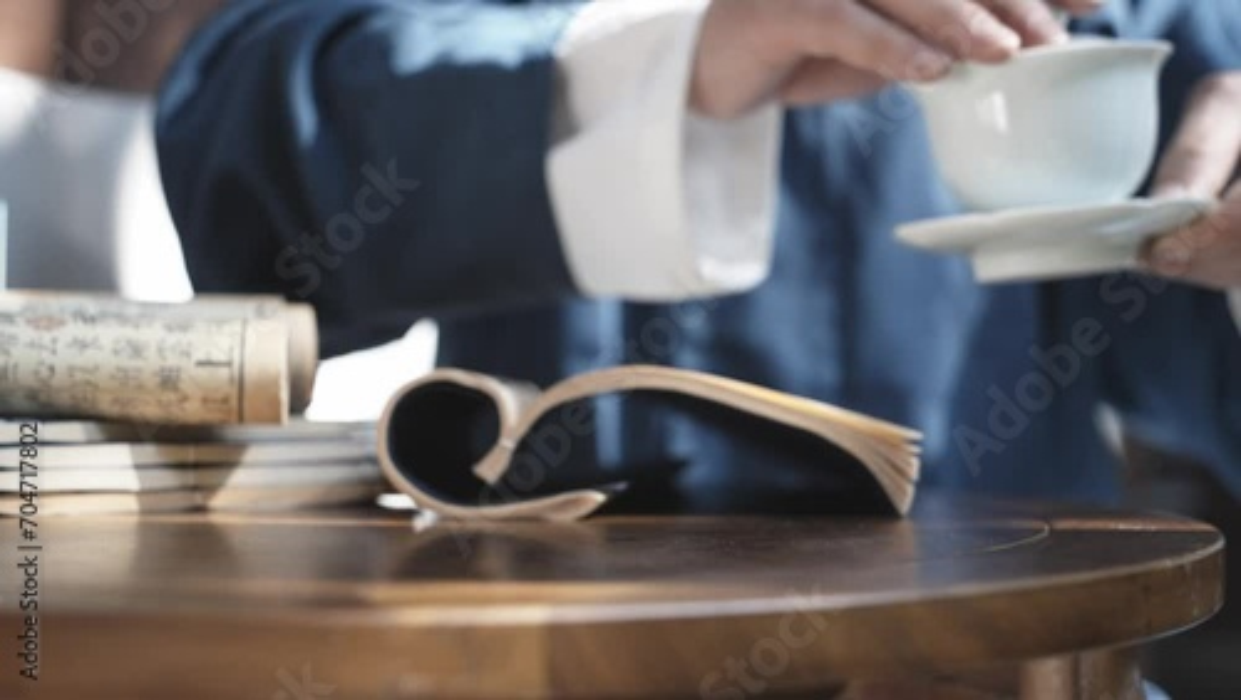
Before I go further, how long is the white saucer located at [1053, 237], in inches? 4.5 in
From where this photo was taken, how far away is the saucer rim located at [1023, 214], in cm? 89.1 cm
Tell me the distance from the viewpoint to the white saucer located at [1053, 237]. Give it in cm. 91.9 cm
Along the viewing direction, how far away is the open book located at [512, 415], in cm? 86.5 cm
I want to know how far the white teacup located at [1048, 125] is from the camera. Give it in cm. 95.6 cm
